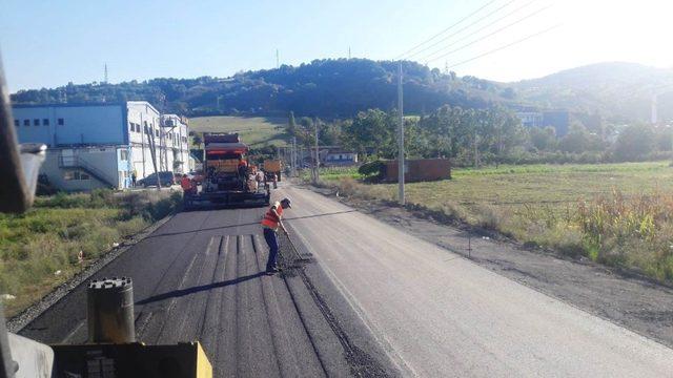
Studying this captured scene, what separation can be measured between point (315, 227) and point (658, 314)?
48.3 feet

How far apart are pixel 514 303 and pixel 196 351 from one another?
7559 millimetres

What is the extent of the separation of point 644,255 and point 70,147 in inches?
2072

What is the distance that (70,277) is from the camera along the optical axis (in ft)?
51.4

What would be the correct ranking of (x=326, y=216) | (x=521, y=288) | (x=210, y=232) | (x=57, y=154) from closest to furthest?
(x=521, y=288) → (x=210, y=232) → (x=326, y=216) → (x=57, y=154)

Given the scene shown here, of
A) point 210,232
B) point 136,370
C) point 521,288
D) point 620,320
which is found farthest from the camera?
point 210,232

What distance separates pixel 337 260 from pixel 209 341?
23.9 feet

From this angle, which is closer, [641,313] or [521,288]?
[641,313]

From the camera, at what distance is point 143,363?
470cm

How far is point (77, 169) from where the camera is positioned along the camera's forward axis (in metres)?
57.6

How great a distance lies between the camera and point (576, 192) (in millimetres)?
43000

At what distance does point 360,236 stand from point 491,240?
403 centimetres

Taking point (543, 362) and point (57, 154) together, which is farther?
point (57, 154)

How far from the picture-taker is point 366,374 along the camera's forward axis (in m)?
7.42

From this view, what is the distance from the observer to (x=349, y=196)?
43625 millimetres

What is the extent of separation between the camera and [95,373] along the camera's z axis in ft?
15.3

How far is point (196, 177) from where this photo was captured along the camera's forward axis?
3600cm

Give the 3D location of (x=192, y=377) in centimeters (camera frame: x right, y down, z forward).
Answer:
(-101, 132, 471)

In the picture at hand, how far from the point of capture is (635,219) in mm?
19109

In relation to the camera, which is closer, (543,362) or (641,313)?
(543,362)

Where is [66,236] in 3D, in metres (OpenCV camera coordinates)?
(-10.70, 1.90, 26.64)

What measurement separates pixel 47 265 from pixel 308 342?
35.8ft

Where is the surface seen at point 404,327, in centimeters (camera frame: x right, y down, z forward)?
(96, 196, 951)
